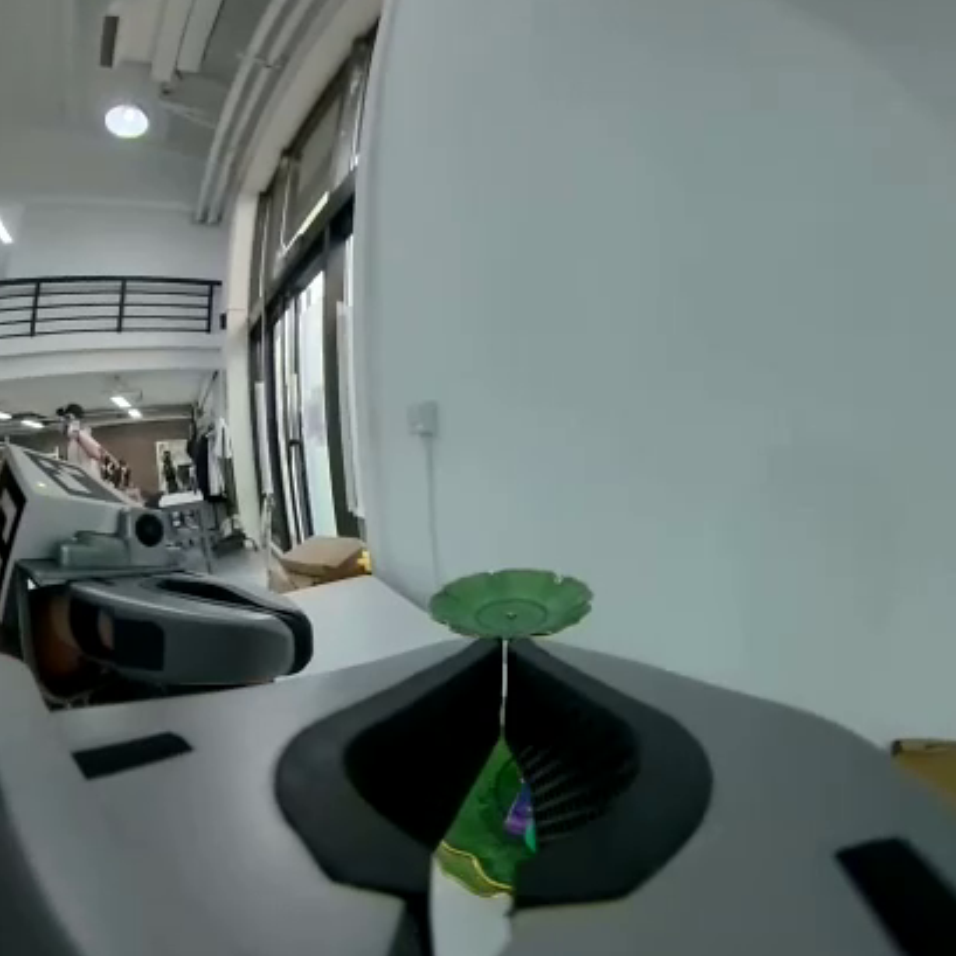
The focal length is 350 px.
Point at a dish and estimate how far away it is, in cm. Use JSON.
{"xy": [508, 601], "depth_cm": 39.7}
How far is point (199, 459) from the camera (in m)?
3.33
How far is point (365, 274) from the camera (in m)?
1.07
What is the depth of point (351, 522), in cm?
207.6
